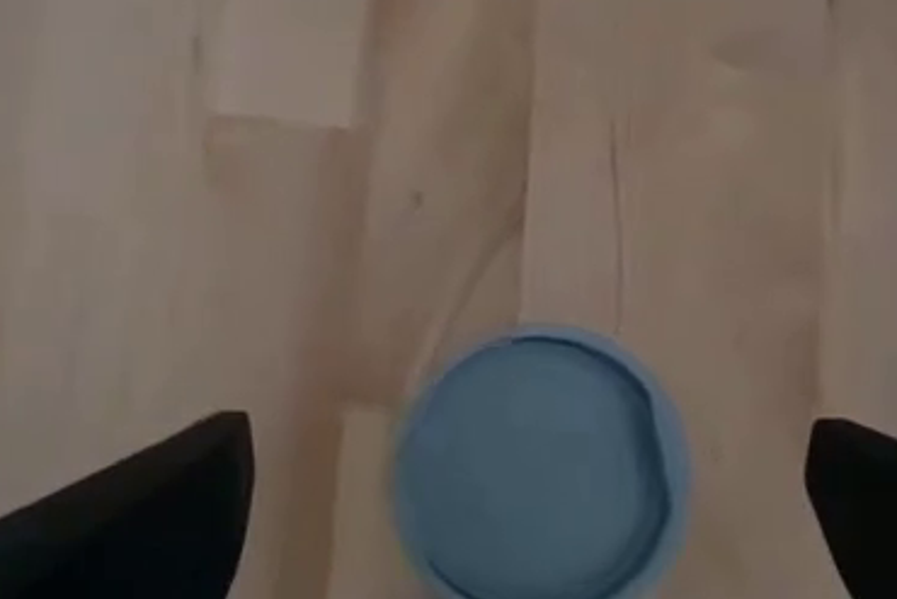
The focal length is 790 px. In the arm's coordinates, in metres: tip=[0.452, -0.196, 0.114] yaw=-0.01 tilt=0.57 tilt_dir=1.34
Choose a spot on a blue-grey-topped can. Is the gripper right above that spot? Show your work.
Blue-grey-topped can: pixel (539, 476)
Where the gripper would land: (485, 472)
Error right in the picture ≈ 0.012 m
Error up in the picture ≈ -0.001 m
Picture right, in the arm's axes = (cos(yaw), sin(yaw)) = (cos(-0.01), sin(-0.01)) = (1.000, -0.010)
Picture up, in the arm's axes = (-sin(yaw), cos(yaw)) = (0.010, 1.000)
Move = error right · picture right + error up · picture up = 0.012 · (1.000, -0.010) + (-0.001) · (0.010, 1.000) = (0.012, -0.001) m
Target = tip + move = (0.452, -0.196) + (0.012, -0.001) = (0.464, -0.197) m
Distance to move = √(0.012² + (-0.001)²) = 0.012 m
Lined up (within 0.02 m)? 0.012 < 0.02, so yes
